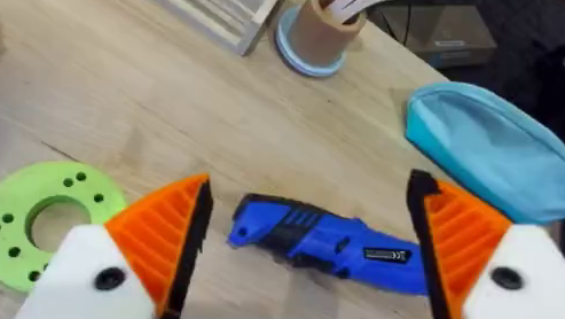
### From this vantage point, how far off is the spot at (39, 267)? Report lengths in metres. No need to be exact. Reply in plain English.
In camera coordinates, the spot at (39, 267) has a depth of 0.27 metres.

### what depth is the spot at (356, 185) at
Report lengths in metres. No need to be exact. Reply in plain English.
The spot at (356, 185) sits 0.41 metres from the camera.

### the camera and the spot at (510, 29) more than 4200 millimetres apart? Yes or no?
no

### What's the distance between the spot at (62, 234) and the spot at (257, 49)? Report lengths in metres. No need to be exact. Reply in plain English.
The straight-line distance between the spot at (62, 234) and the spot at (257, 49) is 0.24 metres.

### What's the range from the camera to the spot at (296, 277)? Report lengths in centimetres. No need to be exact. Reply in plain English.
From where the picture was taken, the spot at (296, 277) is about 35 centimetres away.

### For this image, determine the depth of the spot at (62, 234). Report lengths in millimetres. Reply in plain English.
From where the picture was taken, the spot at (62, 234) is about 292 millimetres away.

